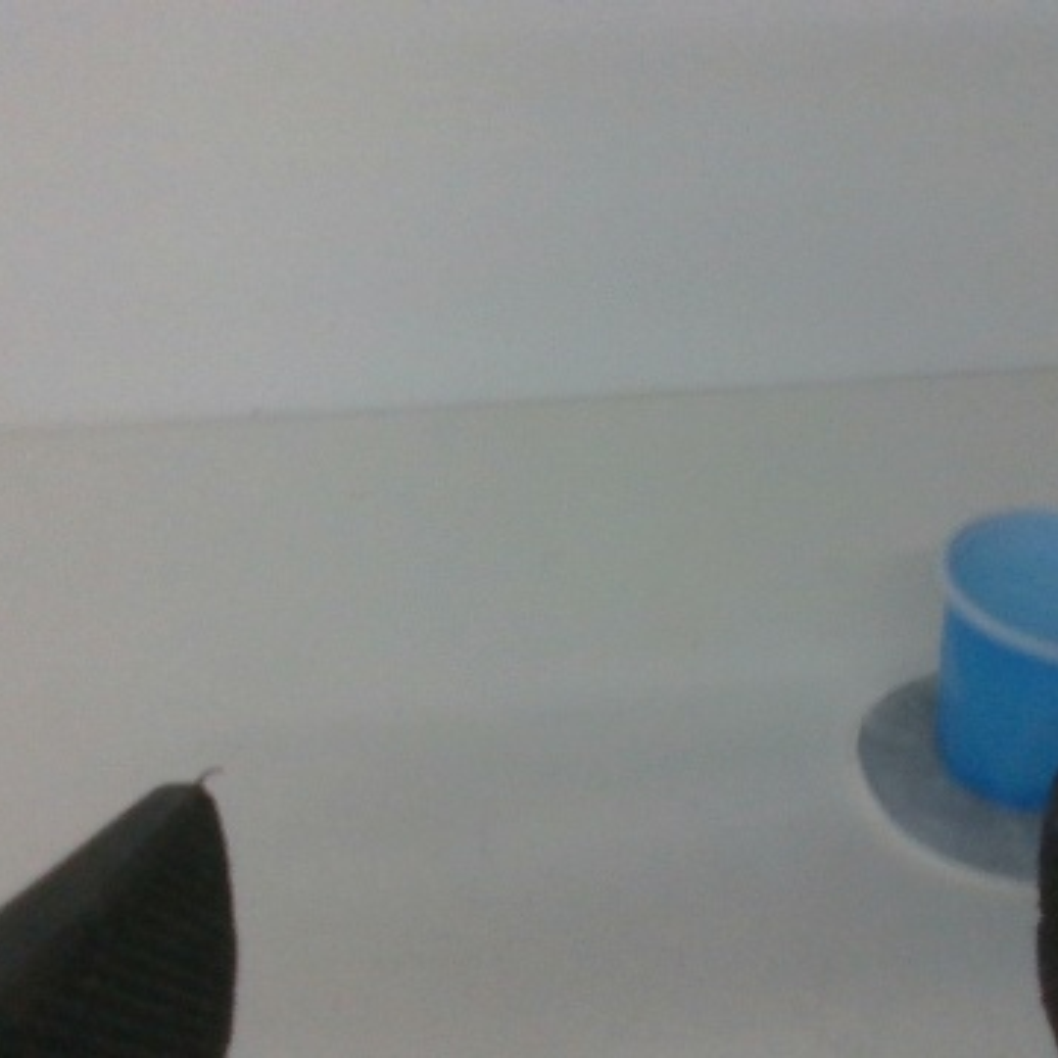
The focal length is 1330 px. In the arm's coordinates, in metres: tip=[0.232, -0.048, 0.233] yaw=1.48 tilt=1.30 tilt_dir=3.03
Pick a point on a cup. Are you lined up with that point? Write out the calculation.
Cup: at (1056, 653)
Spot straight below the gripper: below the picture
Offset right in the picture ~ 0.127 m
Offset up in the picture ~ 0.182 m
Picture right, in the arm's axes = (cos(yaw), sin(yaw)) = (cos(1.48), sin(1.48)) = (0.091, 0.996)
Picture up, in the arm's axes = (-sin(yaw), cos(yaw)) = (-0.996, 0.091)
Move = offset right * picture right + offset up * picture up = 0.127 * (0.091, 0.996) + 0.182 * (-0.996, 0.091) = (-0.170, 0.143) m
Target = tip + move = (0.232, -0.048) + (-0.170, 0.143) = (0.062, 0.095) m
Distance to move = sqrt((-0.170)**2 + 0.143**2) = 0.222 m
Lined up (within 0.02 m)? 0.222 >= 0.02, so no
